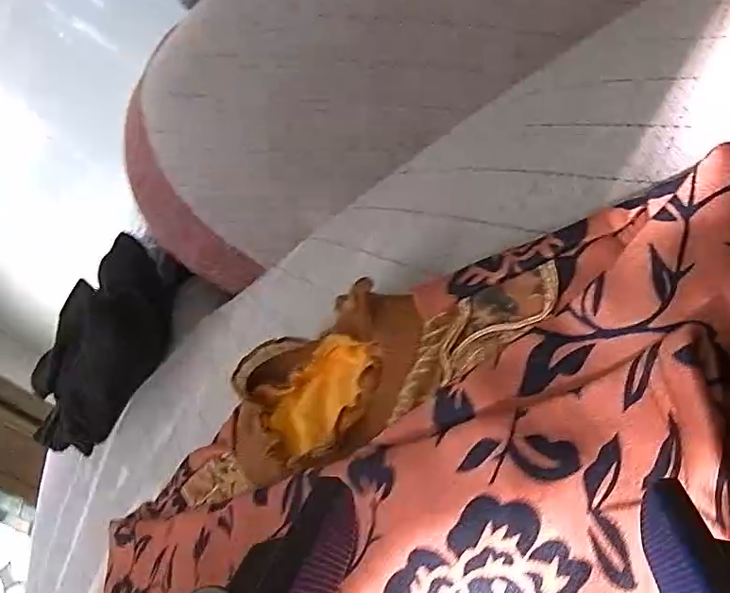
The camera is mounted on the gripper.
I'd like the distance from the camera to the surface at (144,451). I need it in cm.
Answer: 51.6 cm
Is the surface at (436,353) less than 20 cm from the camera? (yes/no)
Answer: no
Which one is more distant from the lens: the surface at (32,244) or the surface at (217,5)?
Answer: the surface at (32,244)
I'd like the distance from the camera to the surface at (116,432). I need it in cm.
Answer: 59.4 cm
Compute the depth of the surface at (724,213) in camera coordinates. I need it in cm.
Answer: 15.6 cm
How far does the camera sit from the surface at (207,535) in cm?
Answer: 31.4 cm
